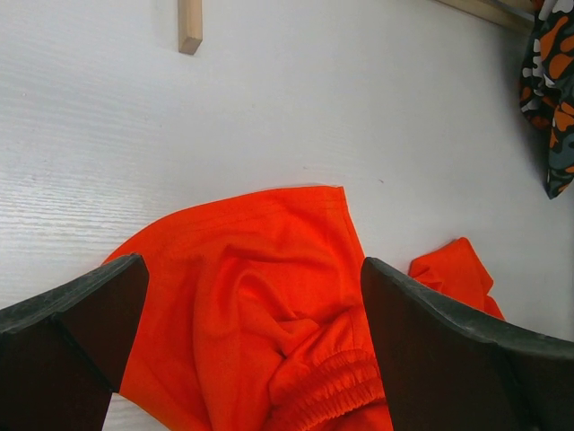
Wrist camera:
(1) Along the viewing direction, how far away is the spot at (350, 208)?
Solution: I'd say 14.6 inches.
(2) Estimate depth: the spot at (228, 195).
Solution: It's 12.0 inches away.
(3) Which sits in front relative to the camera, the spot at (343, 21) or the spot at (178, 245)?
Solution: The spot at (178, 245) is nearer the lens.
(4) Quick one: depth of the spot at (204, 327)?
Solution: Approximately 10.2 inches.
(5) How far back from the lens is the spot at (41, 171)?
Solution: It's about 9.4 inches away.
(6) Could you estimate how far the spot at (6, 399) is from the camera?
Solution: The depth is 2.6 inches.
